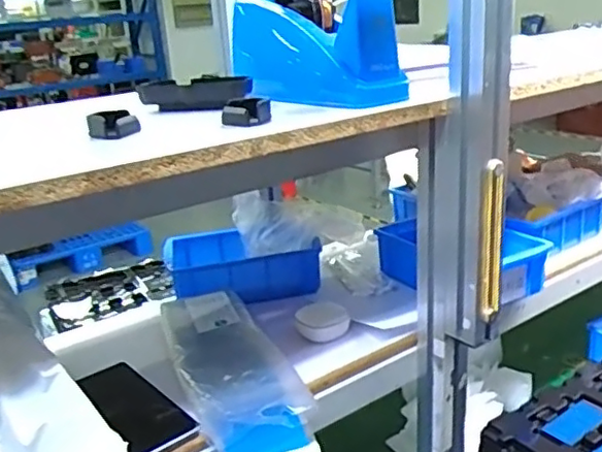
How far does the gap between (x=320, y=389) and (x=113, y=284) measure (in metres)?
0.583

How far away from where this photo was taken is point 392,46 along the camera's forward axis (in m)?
0.598

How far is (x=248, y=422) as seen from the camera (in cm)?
57.3

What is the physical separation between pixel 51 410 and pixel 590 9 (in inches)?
68.78

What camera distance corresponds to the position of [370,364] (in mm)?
693

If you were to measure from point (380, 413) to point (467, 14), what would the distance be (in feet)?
2.148

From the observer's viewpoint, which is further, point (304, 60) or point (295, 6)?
point (304, 60)

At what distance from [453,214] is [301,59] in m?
0.366

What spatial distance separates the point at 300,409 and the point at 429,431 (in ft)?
0.760

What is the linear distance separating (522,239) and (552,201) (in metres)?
0.186

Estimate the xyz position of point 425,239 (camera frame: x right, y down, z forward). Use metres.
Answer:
(0.133, 0.015, 0.688)

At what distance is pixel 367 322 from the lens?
2.412 feet

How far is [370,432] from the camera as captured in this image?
1.022m

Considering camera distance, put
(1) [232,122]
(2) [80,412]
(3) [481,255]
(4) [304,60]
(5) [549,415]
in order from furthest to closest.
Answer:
(4) [304,60] → (5) [549,415] → (3) [481,255] → (1) [232,122] → (2) [80,412]

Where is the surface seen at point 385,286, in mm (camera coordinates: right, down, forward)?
(112, 81, 860)

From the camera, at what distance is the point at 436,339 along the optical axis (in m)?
0.698

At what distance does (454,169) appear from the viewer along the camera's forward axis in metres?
0.633

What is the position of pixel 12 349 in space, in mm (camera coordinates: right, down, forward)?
(-214, 92, 479)

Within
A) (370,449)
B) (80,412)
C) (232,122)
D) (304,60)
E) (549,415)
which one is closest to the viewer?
(80,412)

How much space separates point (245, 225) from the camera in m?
0.929

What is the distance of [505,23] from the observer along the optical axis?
22.86 inches

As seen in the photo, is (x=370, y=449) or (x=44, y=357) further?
(x=370, y=449)

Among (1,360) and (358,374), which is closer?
(1,360)
